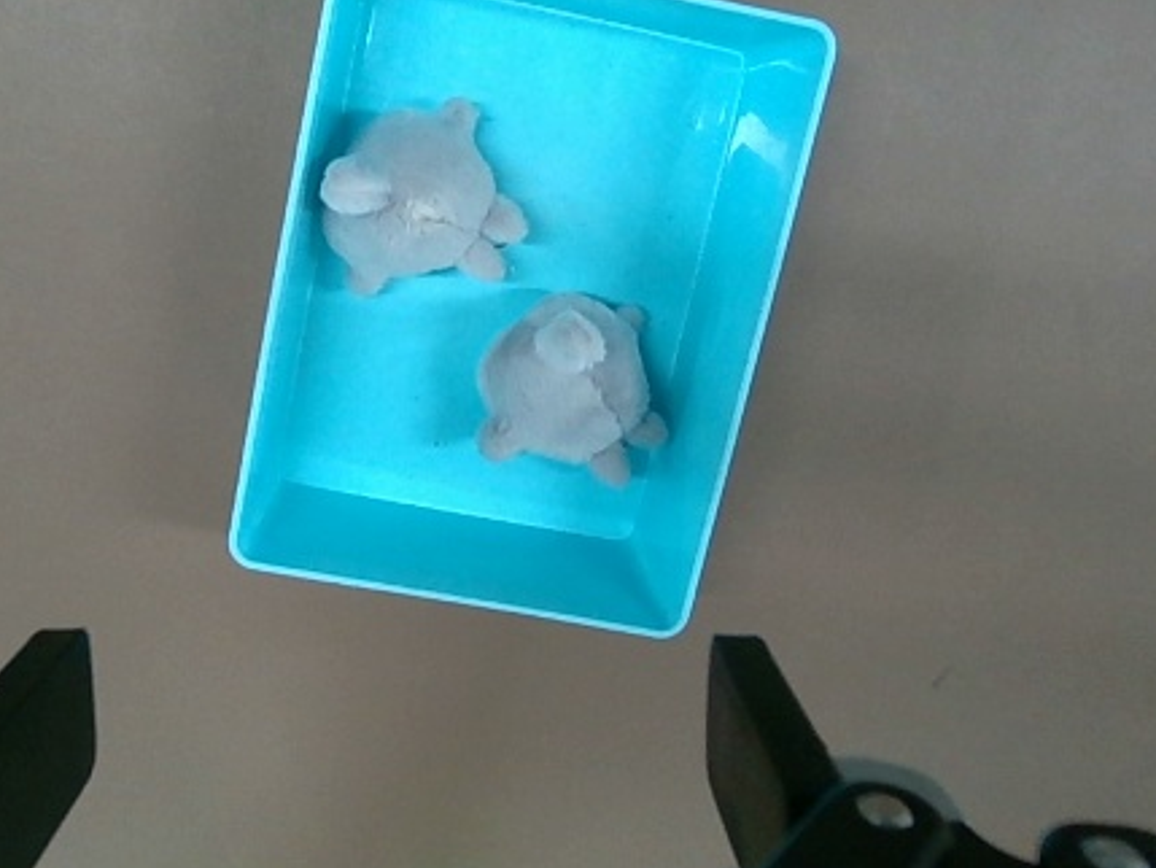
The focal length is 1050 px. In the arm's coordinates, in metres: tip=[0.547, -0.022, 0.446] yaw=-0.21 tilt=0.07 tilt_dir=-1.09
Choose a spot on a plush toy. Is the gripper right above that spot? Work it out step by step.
Plush toy: at (413, 200)
Spot straight below the gripper: (412, 295)
Gap right in the picture ≈ 0.002 m
Gap up in the picture ≈ 0.059 m
Picture right, in the arm's axes = (cos(yaw), sin(yaw)) = (cos(-0.21), sin(-0.21)) = (0.978, -0.208)
Picture up, in the arm's axes = (-sin(yaw), cos(yaw)) = (0.208, 0.978)
Move = gap right · picture right + gap up · picture up = 0.002 · (0.978, -0.208) + 0.059 · (0.208, 0.978) = (0.014, 0.057) m
Target = tip + move = (0.547, -0.022) + (0.014, 0.057) = (0.561, 0.035) m
Length of the move = √(0.014² + 0.057²) = 0.059 m
Lined up (within 0.02 m)? 0.059 ≥ 0.02, so no
